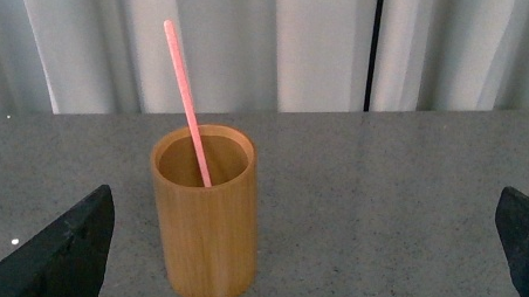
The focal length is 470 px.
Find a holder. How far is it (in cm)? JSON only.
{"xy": [205, 215], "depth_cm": 33.4}
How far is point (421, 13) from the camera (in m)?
0.573
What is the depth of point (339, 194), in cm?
50.3
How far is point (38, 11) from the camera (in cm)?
56.3
